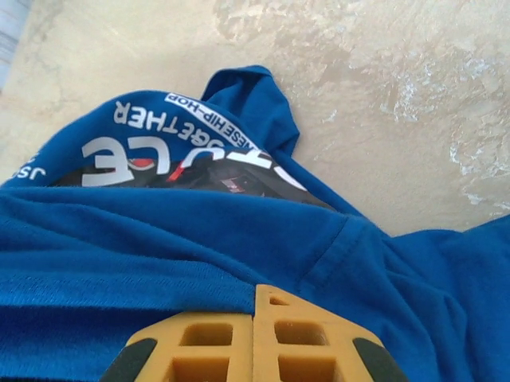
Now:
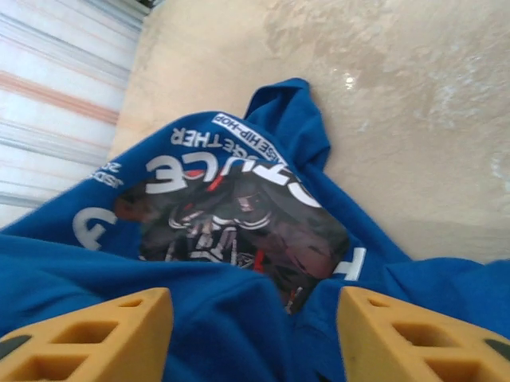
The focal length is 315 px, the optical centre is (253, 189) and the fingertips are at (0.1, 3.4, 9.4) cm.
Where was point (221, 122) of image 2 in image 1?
[177, 102]
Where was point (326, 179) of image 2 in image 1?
[297, 165]
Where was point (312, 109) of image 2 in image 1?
[280, 96]
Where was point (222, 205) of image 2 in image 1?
[202, 188]
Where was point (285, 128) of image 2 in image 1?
[251, 114]
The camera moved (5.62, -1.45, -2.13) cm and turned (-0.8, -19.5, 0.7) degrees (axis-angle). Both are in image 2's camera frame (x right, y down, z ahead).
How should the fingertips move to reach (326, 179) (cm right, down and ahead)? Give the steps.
Same point in image 1: (297, 165)
Lens distortion: small
Without the rotation = (297, 165) rotated by (0.8, 19.5, -0.7) degrees = (416, 156)
Disparity in x = 416 − 326 = 90 px
Pixels from centre = 416 − 253 = 163 px
Depth = (focal length × move right − pixels from centre × move ahead) ÷ disparity = (315 × 5.62 − 163 × (-2.13)) ÷ 90 = (1770.3 − (-347.19)) ÷ 90 = 2117.49 ÷ 90 = 23.5 cm
Right of the camera = (x − centre x) × depth ÷ focal length = (326 − 253) × 23.5 ÷ 315 = 5.4 cm
Down from the camera = (y − centre y) × depth ÷ focal length = (179 − 189) × 23.5 ÷ 315 = -0.7 cm
Offset = (right, down, depth) − fingertips = (5.4, -0.7, 23.5) − (0.1, 3.4, 9.4) = (5.3, -4.1, 14.1) cm
Between the fingers? no
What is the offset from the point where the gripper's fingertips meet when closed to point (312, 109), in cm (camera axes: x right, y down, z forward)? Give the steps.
Same point in image 1: (280, 96)
Lens distortion: small
Without the rotation = (280, 96) rotated by (0.8, 19.5, -0.7) degrees = (395, 81)
Disparity in x = 395 − 312 = 83 px
Pixels from centre = 395 − 253 = 142 px
Depth = (focal length × move right − pixels from centre × move ahead) ÷ disparity = (315 × 5.62 − 142 × (-2.13)) ÷ 83 = (1770.3 − (-302.46)) ÷ 83 = 2072.76 ÷ 83 = 25.0 cm
Right of the camera = (x − centre x) × depth ÷ focal length = (312 − 253) × 25.0 ÷ 315 = 4.7 cm
Down from the camera = (y − centre y) × depth ÷ focal length = (109 − 189) × 25.0 ÷ 315 = -6.3 cm
Offset = (right, down, depth) − fingertips = (4.7, -6.3, 25.0) − (0.1, 3.4, 9.4) = (4.6, -9.7, 15.6) cm
Between the fingers? no
